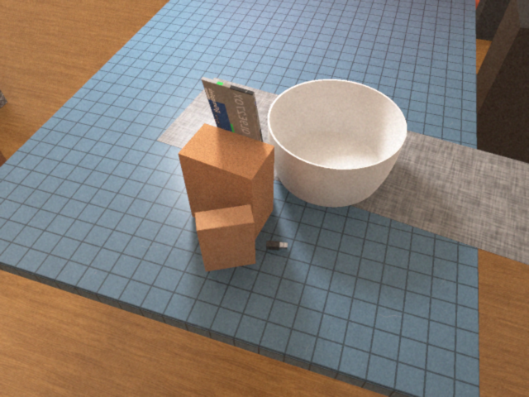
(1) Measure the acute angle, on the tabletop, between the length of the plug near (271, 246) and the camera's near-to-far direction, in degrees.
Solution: Roughly 86°.
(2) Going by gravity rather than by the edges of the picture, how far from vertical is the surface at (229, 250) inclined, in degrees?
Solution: Roughly 0°.
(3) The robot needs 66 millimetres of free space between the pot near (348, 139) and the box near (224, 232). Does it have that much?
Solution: Yes.
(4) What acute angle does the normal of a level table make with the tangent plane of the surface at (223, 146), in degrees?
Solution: Roughly 90°.
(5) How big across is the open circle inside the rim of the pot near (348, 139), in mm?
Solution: Roughly 216 millimetres.
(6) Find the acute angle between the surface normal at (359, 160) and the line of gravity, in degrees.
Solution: Roughly 0°.
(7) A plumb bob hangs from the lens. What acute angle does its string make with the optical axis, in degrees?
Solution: Roughly 40°.
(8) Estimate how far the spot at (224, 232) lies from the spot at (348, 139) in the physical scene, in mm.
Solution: Roughly 360 millimetres.
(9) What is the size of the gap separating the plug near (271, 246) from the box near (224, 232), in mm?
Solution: Roughly 20 millimetres.
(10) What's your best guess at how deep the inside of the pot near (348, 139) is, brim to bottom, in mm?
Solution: Roughly 105 millimetres.
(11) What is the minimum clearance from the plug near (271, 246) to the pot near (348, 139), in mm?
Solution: Roughly 89 millimetres.
